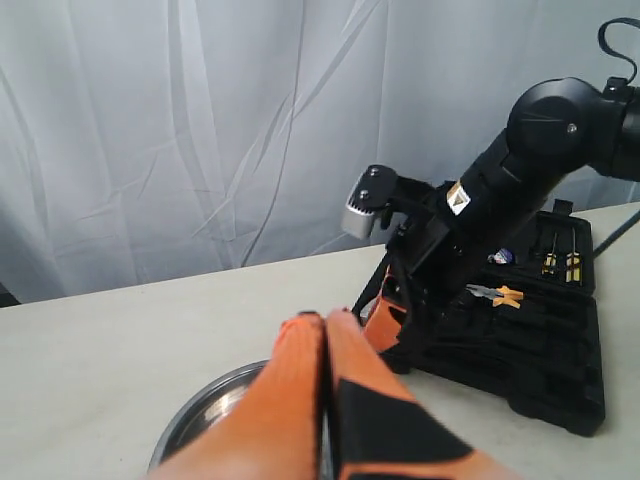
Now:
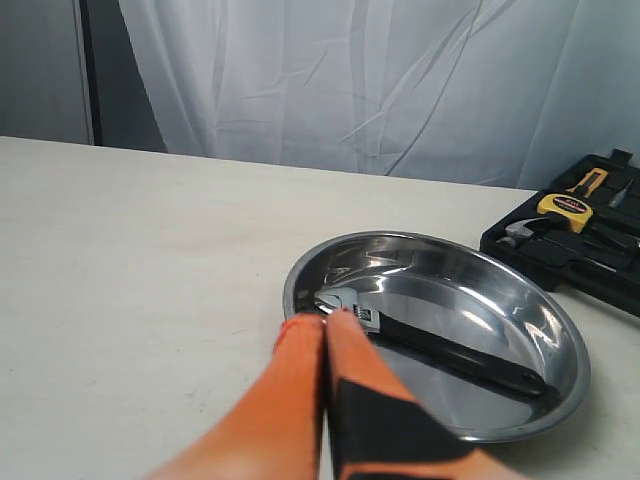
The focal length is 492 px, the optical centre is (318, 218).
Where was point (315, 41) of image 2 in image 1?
[140, 151]
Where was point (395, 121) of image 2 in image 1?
[244, 204]
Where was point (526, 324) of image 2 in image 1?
hidden
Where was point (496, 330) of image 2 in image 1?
hidden
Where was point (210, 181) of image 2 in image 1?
[53, 337]
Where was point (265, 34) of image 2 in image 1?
[83, 156]
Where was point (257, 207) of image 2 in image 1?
[110, 359]
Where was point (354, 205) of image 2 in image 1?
[215, 322]
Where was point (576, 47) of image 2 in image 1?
[390, 109]
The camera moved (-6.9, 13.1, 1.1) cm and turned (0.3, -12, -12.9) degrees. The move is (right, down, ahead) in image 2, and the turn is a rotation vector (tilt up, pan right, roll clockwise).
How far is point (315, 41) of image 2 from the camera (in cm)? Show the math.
Match in image 1: (140, 151)
Lens distortion: small
Without the rotation = (140, 151) rotated by (-0.3, 12, 12.9) degrees = (267, 132)
Disparity in y = 132 - 41 = 91 px
Pixels from centre = 132 - 218 = -86 px
Depth = (focal length * move down - pixels from centre * move ahead) / disparity = (492 * 13.1 - (-86) * 1.1) / 91 = (6445.2 - (-94.6)) / 91 = 6539.8 / 91 = 71.9 cm
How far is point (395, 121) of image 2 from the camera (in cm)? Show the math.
Match in image 1: (244, 204)
Lens distortion: small
Without the rotation = (244, 204) rotated by (-0.3, 12, 12.9) degrees = (351, 202)
Disparity in y = 202 - 121 = 81 px
Pixels from centre = 202 - 218 = -16 px
Depth = (focal length * move down - pixels from centre * move ahead) / disparity = (492 * 13.1 - (-16) * 1.1) / 81 = (6445.2 - (-17.6)) / 81 = 6462.8 / 81 = 79.8 cm
